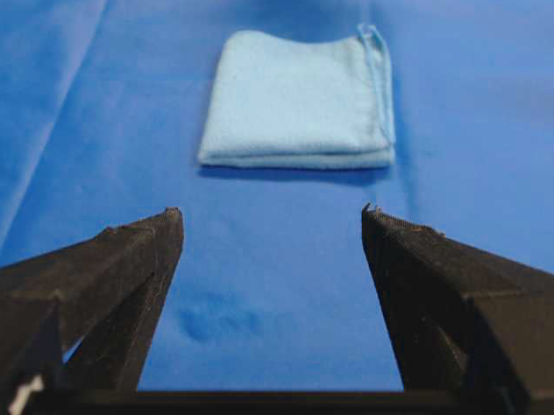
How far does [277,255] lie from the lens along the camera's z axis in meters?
0.374

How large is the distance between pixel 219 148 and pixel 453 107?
19.6 cm

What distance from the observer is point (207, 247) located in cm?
37.9

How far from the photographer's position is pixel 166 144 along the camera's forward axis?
438 millimetres

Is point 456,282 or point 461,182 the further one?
point 461,182

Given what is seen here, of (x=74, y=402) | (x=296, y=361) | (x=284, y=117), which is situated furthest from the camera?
(x=284, y=117)

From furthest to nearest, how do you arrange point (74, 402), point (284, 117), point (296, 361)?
point (284, 117), point (296, 361), point (74, 402)

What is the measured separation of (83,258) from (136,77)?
1.334 ft

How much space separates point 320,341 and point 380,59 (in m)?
0.254

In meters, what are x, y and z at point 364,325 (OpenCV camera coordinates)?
(0.053, 0.072, 0.342)

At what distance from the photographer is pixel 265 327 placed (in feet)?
1.121

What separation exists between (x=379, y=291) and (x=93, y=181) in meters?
0.315

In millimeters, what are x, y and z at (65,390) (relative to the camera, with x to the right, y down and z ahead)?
(-36, 31, 94)

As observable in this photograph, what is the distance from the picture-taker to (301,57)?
0.482m

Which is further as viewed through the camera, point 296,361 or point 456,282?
point 296,361

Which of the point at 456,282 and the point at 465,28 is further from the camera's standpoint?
the point at 465,28

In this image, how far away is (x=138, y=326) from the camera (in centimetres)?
13.3

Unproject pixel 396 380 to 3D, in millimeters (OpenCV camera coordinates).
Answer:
(69, 99, 321)

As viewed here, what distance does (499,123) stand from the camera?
44.3cm

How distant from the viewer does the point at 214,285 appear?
1.183ft

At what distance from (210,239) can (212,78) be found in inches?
6.81

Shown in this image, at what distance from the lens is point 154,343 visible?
0.336 m

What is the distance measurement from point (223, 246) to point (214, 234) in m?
0.012
